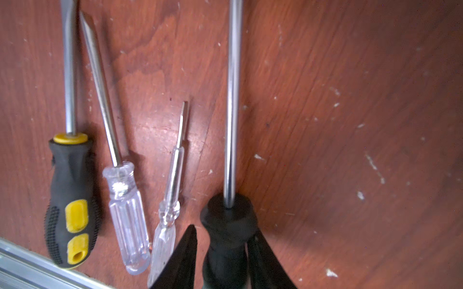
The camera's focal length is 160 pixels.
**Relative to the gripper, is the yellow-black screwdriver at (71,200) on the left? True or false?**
True.

